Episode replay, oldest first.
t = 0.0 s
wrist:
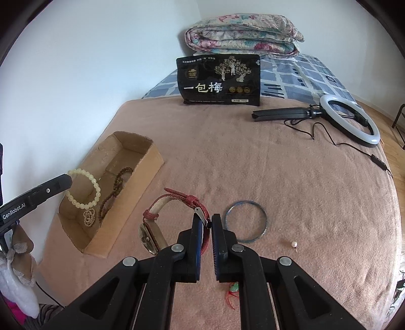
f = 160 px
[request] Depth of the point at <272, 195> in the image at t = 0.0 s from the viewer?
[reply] 25 centimetres.
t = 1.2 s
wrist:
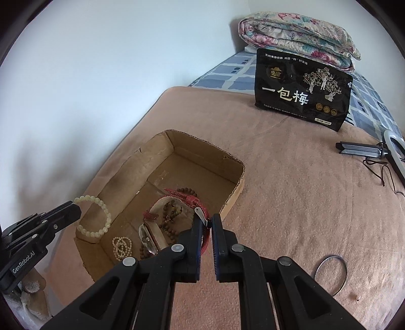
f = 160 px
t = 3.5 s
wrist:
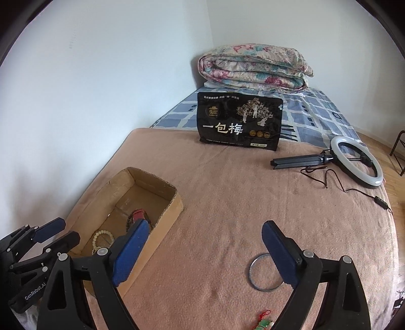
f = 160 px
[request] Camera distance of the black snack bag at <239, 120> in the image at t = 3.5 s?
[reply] 40 centimetres.
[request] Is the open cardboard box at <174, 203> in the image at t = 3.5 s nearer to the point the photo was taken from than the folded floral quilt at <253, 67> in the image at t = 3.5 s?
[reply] Yes.
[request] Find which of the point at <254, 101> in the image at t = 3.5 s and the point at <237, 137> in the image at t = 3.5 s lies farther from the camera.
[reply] The point at <237, 137> in the image at t = 3.5 s.
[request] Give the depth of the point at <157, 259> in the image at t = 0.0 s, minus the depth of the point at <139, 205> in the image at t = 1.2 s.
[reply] -19 centimetres.
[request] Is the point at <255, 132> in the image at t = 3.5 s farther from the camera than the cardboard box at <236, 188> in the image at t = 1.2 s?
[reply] Yes.
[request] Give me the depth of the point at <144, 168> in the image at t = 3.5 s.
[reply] 43 centimetres.
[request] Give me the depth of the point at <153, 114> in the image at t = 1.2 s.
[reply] 41 centimetres.
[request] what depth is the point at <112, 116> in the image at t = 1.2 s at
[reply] 34 centimetres.
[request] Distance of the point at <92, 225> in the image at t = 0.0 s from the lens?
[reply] 27 centimetres.
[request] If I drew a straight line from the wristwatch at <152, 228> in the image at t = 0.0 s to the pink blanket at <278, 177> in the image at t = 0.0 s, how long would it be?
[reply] 24 centimetres.
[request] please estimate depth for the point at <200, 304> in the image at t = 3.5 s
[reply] 19 centimetres.
